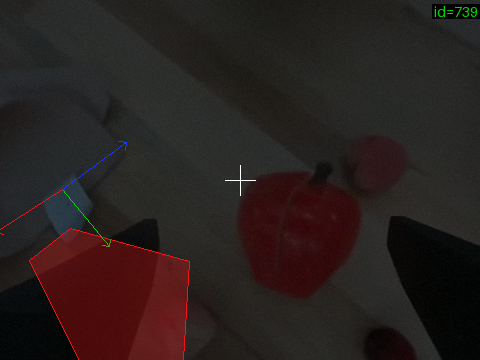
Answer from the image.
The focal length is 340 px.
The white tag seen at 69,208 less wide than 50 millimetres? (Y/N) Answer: Y
